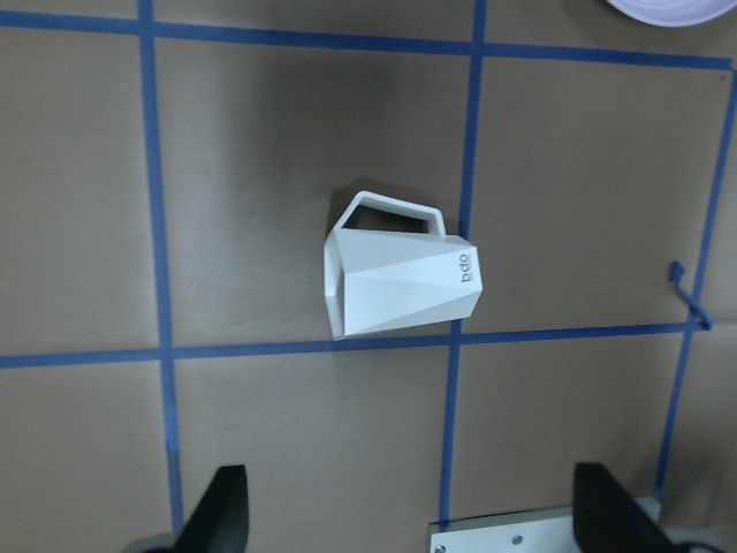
(1) What's the depth of pixel 354,70 in this frame?
A) 0.275 m
B) 0.395 m
Solution: B)
(2) Depth estimate for pixel 688,199, please.
A) 0.079 m
B) 0.483 m
C) 0.144 m
D) 0.264 m
Solution: B)
(3) Estimate depth: pixel 265,448.
A) 0.137 m
B) 0.460 m
C) 0.251 m
D) 0.841 m
Solution: B)
(4) Based on this photo, what's the distance between pixel 688,199 and pixel 332,29?
A) 0.248 m
B) 0.348 m
Solution: B)
